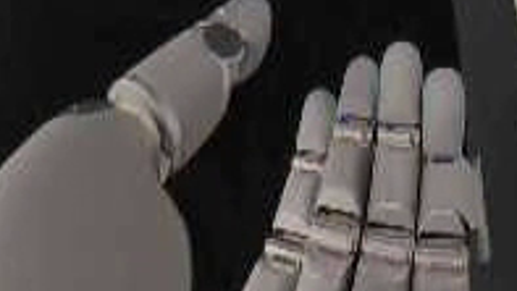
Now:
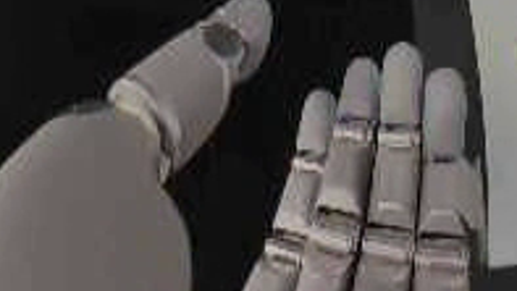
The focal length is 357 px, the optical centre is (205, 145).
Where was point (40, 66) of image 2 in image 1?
[72, 80]
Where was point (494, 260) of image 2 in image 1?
out of view
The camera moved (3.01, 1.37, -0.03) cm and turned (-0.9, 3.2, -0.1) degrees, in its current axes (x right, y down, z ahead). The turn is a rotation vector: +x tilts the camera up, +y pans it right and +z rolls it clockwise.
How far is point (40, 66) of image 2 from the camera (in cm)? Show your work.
Same point in image 1: (72, 80)
Lens distortion: too large to triangulate
Depth by eye ≈ 77.7 cm
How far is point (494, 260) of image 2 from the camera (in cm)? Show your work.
Same point in image 1: out of view, so can't triangulate
Depth by eye ≈ 16.6 cm
